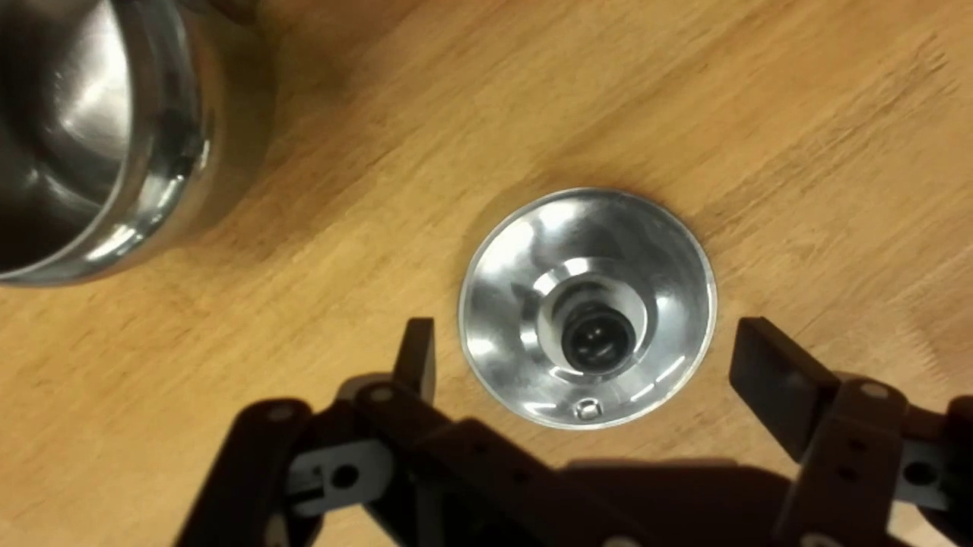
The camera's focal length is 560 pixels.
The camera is 20.2 cm above the table.
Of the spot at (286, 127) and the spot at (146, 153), the spot at (286, 127) is lower.
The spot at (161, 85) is 6.5 cm above the table.
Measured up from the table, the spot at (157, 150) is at 6.5 cm.
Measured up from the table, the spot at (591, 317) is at 2.8 cm.
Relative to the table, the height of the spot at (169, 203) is 5.9 cm.
